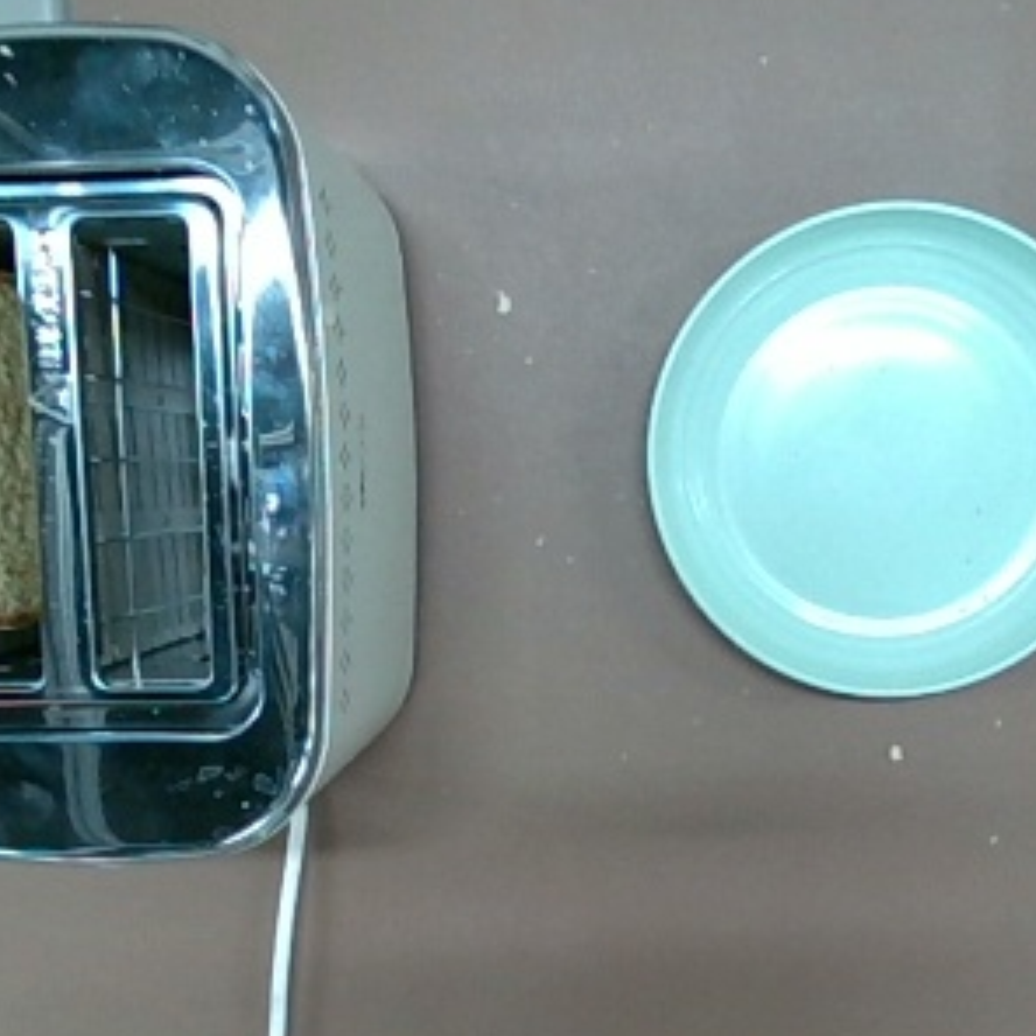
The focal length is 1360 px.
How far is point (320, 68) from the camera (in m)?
0.558
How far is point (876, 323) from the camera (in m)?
0.555
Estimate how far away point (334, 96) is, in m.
0.559
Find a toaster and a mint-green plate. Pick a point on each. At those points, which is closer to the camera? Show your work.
Toaster: at (204, 267), depth ≈ 39.1 cm
Mint-green plate: at (897, 411), depth ≈ 56.0 cm
Depths: 39.1 < 56.0
Answer: toaster
